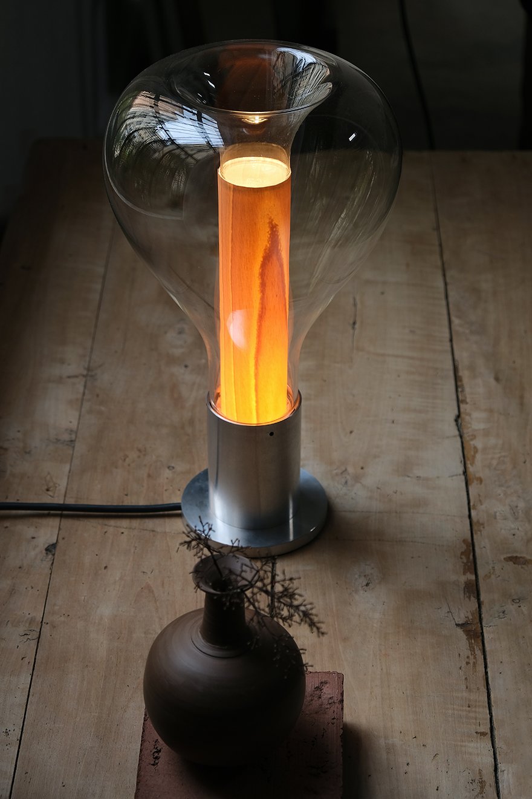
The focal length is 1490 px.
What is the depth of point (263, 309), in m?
1.372
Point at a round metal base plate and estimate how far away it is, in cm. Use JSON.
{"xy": [262, 536], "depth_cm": 150.2}
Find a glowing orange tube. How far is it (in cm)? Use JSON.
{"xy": [254, 287], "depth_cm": 135.8}
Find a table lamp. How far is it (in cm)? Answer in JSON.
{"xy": [251, 249], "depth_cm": 133.5}
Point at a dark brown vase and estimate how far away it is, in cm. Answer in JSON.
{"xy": [223, 674], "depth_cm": 118.4}
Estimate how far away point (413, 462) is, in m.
1.613
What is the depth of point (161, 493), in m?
1.573
